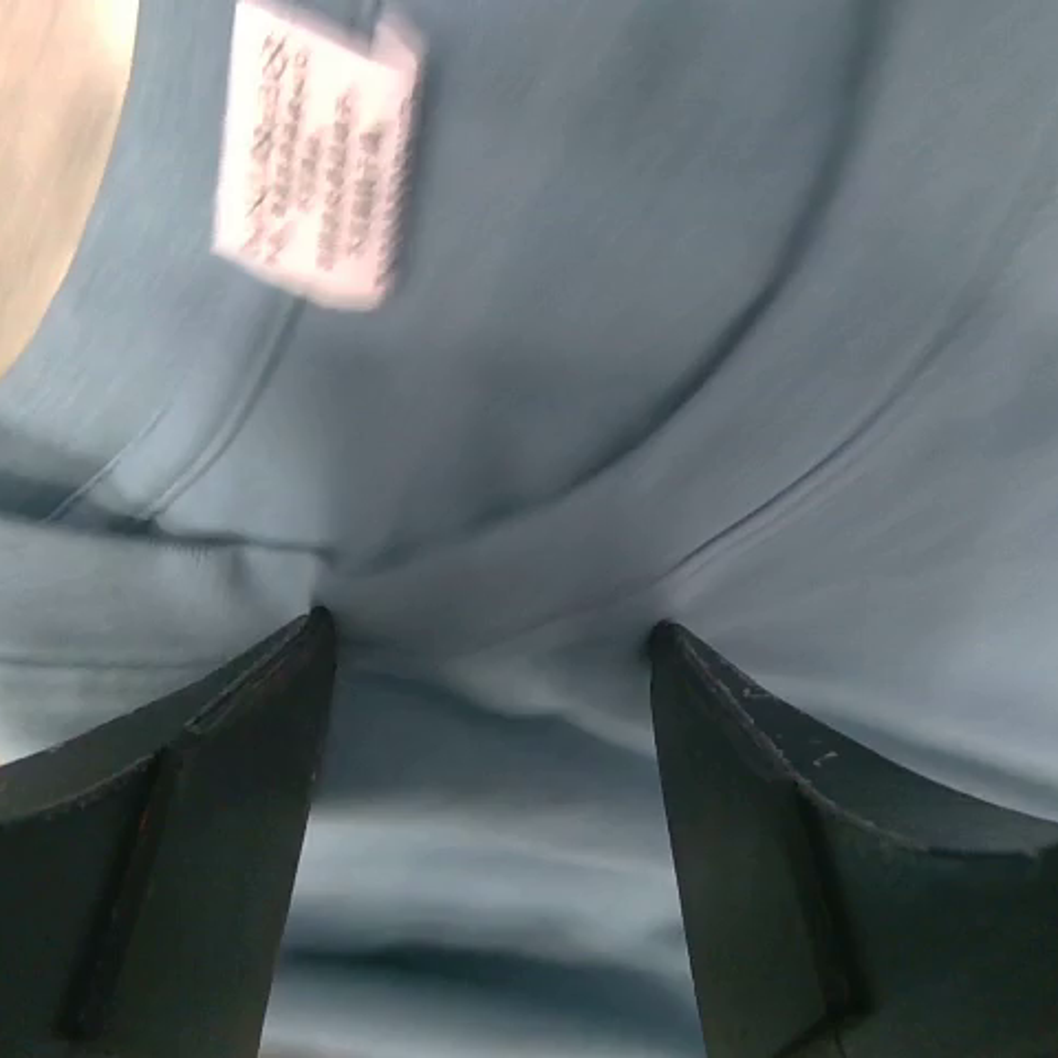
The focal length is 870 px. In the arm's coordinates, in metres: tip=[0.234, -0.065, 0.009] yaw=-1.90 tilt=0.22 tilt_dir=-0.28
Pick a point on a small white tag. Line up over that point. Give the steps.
Small white tag: at (318, 126)
Spot straight below the gripper: (489, 634)
Gap right in the image ≈ -0.018 m
Gap up in the image ≈ 0.081 m
Image right, in the arm's axes = (cos(yaw), sin(yaw)) = (cos(-1.90), sin(-1.90)) = (-0.323, -0.946)
Image up, in the arm's axes = (-sin(yaw), cos(yaw)) = (0.946, -0.323)
Move = gap right × image right + gap up × image up = -0.018 × (-0.323, -0.946) + 0.081 × (0.946, -0.323) = (0.082, -0.009) m
Target = tip + move = (0.234, -0.065) + (0.082, -0.009) = (0.316, -0.074) m
Length of the move = √(0.082² + (-0.009)²) = 0.082 m
Lined up before moving (within 0.02 m)? 0.082 ≥ 0.02, so no
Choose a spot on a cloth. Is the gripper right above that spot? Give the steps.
Cloth: at (803, 331)
Spot straight below the gripper: (489, 634)
Gap right in the image ≈ 0.043 m
Gap up in the image ≈ 0.057 m
Image right, in the arm's axes = (cos(yaw), sin(yaw)) = (cos(-1.90), sin(-1.90)) = (-0.323, -0.946)
Image up, in the arm's axes = (-sin(yaw), cos(yaw)) = (0.946, -0.323)
Move = gap right × image right + gap up × image up = 0.043 × (-0.323, -0.946) + 0.057 × (0.946, -0.323) = (0.040, -0.059) m
Target = tip + move = (0.234, -0.065) + (0.040, -0.059) = (0.274, -0.124) m
Length of the move = √(0.040² + (-0.059)²) = 0.071 m
Lined up (within 0.02 m)? 0.071 ≥ 0.02, so no
